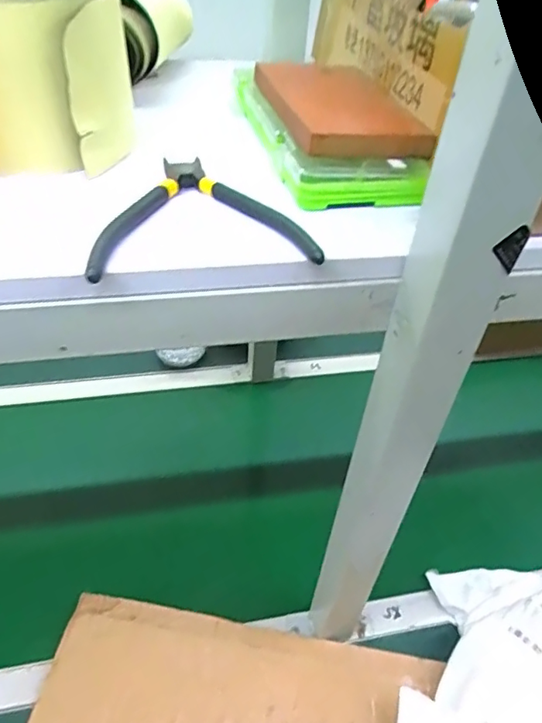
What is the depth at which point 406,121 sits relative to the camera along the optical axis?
382 mm

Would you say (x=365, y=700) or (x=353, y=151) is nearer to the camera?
(x=353, y=151)

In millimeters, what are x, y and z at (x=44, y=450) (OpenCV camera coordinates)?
(-390, 152, 915)

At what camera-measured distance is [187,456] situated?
3.277 ft

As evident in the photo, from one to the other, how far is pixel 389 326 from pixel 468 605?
0.470 m

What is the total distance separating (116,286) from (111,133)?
0.139 metres

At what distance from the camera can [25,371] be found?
875 millimetres

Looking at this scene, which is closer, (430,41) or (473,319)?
(473,319)

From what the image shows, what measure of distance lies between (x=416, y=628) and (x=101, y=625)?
0.372 meters

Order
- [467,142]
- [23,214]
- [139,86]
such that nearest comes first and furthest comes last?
[467,142], [23,214], [139,86]

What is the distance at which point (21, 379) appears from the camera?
888mm

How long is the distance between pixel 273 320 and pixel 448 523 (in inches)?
39.33

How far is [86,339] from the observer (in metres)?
0.304

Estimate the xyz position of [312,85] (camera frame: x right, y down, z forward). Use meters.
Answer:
(0.032, -0.214, 0.412)

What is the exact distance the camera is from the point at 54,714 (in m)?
0.547

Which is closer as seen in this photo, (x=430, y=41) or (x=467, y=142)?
(x=467, y=142)

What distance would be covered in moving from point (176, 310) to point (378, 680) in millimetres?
499

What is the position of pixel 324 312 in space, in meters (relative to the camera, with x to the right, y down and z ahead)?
(0.033, -0.030, 0.326)

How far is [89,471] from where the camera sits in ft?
3.134

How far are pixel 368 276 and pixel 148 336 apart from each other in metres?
0.135

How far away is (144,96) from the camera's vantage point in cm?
48.0

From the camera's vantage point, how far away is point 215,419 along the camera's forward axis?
38.27 inches

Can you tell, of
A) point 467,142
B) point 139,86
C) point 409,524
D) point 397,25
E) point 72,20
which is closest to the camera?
point 467,142
